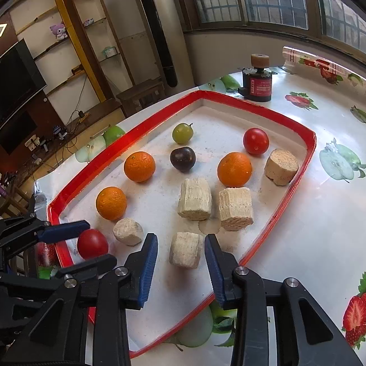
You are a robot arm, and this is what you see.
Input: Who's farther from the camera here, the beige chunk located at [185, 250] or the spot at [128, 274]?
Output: The beige chunk located at [185, 250].
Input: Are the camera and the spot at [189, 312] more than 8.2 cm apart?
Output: Yes.
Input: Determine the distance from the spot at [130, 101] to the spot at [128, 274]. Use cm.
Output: That's roughly 147.4 cm.
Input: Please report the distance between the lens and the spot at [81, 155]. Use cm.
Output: 25.0 cm, roughly.
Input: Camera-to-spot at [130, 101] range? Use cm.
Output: Its depth is about 128.9 cm.
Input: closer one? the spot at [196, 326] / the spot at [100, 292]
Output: It's the spot at [100, 292].
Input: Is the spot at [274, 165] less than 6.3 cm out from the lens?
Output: No.
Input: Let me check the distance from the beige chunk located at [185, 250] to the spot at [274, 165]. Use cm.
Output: About 11.3 cm.
